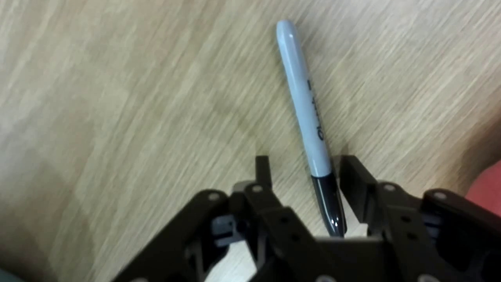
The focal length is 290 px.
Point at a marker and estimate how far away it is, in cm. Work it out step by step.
Position in the image: (287, 38)
Edge pixels: (301, 131), (321, 126)
Size in the image = sqrt((321 - 301)^2 + (131 - 126)^2) = 21 px
True size ≈ 1.1 cm
Depth = focal length * true size / size in the image = 290 * 1.1 / 21 = 15.2 cm
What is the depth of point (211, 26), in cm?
14.5
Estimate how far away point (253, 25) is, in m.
0.145
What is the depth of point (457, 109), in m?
0.160
